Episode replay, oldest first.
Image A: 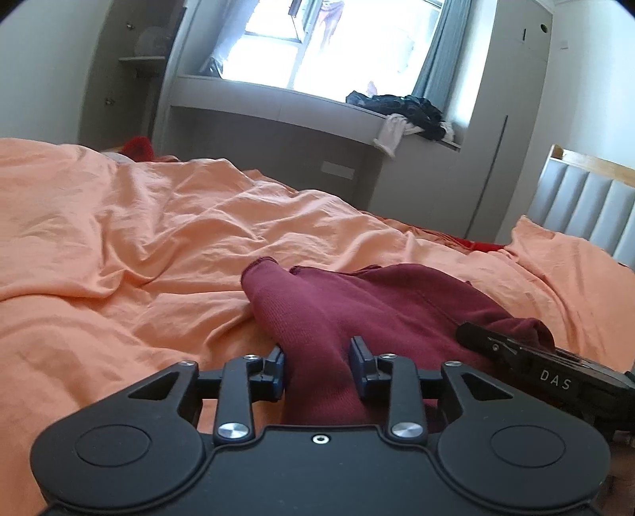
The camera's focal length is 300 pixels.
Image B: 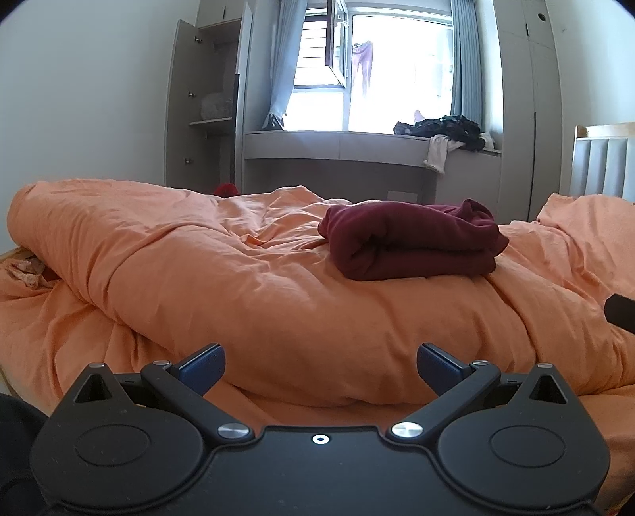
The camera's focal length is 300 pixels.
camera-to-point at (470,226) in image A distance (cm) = 189.2
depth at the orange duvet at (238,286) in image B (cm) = 28.1
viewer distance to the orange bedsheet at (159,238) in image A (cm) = 37.1
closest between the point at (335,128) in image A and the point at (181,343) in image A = point at (181,343) in image A
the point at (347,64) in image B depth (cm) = 217.9
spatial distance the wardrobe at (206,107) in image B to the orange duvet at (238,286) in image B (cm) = 236.5
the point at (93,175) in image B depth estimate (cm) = 125.8
